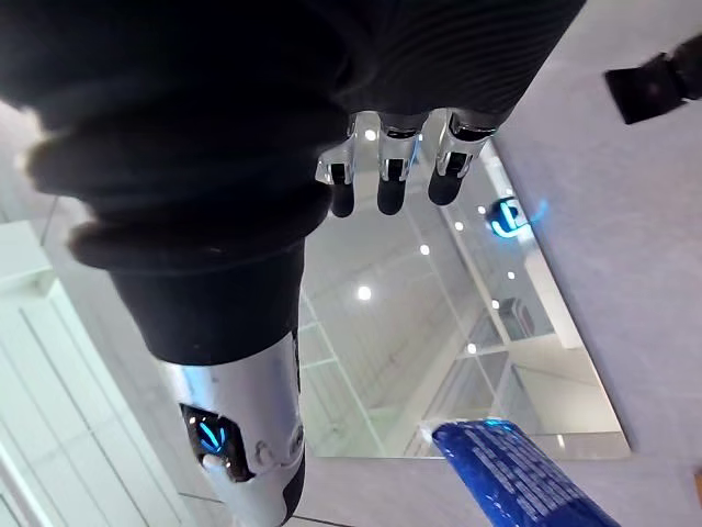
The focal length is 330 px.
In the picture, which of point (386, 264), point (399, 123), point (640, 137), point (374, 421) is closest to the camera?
point (399, 123)

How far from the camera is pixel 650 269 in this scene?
0.331 m

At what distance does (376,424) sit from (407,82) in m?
0.683

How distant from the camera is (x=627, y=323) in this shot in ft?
1.163

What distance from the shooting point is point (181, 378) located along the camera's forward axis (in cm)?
6.1

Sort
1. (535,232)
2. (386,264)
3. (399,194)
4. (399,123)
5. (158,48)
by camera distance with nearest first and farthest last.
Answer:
(158,48)
(399,123)
(399,194)
(535,232)
(386,264)

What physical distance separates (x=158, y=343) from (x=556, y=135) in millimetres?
414

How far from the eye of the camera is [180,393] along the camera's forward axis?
63 mm

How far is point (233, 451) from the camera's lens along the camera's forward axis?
0.067 meters

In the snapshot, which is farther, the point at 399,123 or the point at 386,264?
the point at 386,264

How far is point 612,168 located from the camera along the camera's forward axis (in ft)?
1.070

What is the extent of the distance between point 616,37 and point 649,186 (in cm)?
14.0

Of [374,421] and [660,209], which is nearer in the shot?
[660,209]

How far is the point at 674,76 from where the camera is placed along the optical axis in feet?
0.786

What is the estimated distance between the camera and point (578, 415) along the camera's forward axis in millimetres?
409

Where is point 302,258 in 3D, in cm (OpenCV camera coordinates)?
(-0.8, -0.3, 6.5)

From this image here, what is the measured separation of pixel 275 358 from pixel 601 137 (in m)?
0.403

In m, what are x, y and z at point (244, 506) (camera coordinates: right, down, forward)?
(-0.022, 0.051, 0.073)

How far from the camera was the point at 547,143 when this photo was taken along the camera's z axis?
349mm

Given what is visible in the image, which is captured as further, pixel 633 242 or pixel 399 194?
pixel 633 242

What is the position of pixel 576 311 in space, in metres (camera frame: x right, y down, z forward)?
(0.268, 0.041, 0.380)

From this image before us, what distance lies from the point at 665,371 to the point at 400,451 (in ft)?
1.457

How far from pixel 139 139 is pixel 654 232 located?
43.5 cm
